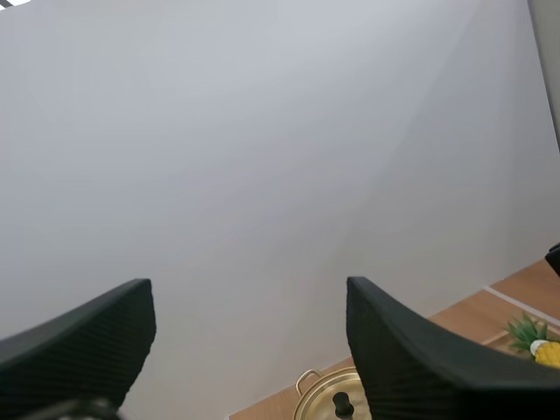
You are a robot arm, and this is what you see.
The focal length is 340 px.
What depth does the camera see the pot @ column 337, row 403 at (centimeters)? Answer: That's 48.0 cm.
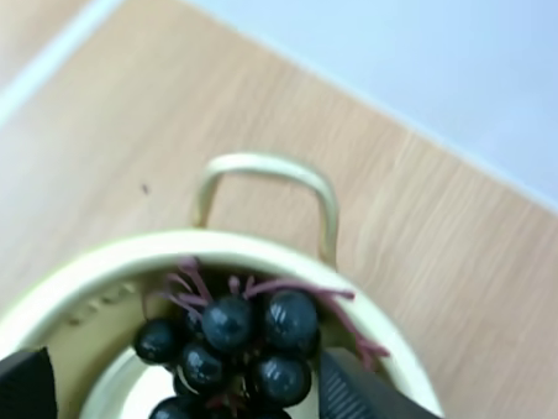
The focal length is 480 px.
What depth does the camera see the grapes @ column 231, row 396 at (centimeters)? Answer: That's 17.5 cm.
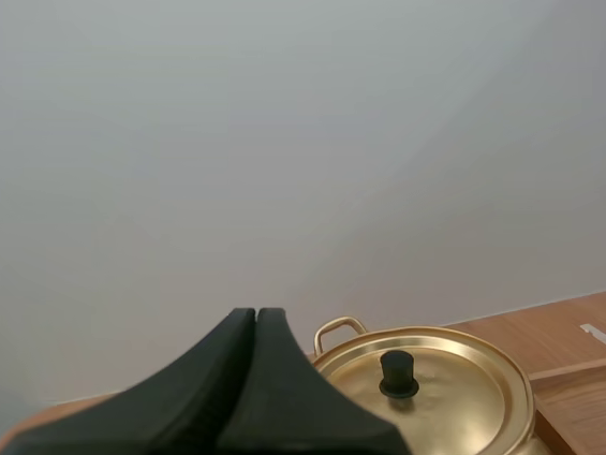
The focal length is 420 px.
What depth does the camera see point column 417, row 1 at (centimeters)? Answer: That's 41.2 cm.
